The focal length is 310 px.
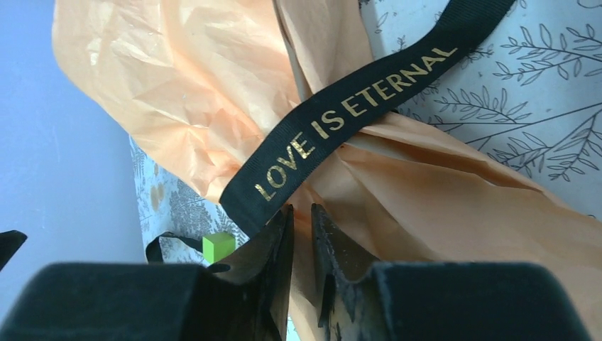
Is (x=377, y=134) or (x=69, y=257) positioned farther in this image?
(x=69, y=257)

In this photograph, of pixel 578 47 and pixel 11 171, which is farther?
pixel 11 171

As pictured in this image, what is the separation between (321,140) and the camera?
0.13 metres

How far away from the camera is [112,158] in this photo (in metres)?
0.68

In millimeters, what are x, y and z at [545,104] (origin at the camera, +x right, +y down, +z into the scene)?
(98, -28, 123)

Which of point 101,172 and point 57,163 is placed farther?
point 101,172

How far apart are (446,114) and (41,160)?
2.440ft

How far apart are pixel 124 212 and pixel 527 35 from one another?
76.1cm

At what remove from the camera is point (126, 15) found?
191 mm

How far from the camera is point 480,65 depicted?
140 millimetres

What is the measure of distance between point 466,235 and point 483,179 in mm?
27

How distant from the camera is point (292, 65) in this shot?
154 mm

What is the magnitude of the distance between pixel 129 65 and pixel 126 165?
1.919ft

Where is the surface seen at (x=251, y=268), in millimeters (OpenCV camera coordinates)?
(-13, 23, 75)

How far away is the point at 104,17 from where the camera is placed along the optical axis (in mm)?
194

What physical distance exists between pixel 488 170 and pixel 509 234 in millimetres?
29

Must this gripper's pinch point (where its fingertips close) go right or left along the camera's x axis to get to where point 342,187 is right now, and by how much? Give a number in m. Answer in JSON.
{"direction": "right", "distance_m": 0.019}

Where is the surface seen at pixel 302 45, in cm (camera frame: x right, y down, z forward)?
(-0.1, -6.4, 15.2)

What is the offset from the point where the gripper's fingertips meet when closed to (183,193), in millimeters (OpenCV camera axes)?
(-166, 9, 275)

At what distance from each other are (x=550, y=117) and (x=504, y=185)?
3.2 cm

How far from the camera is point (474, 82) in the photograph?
0.466ft

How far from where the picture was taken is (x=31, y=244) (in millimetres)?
575

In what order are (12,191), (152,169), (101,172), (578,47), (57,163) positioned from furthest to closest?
(101,172) → (57,163) → (12,191) → (152,169) → (578,47)

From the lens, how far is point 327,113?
136 millimetres

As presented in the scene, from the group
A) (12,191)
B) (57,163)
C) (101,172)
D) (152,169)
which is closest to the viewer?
(152,169)

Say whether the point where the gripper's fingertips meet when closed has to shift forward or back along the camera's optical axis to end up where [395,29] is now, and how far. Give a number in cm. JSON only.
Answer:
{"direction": "forward", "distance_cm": 2.0}

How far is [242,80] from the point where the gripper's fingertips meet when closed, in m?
0.08
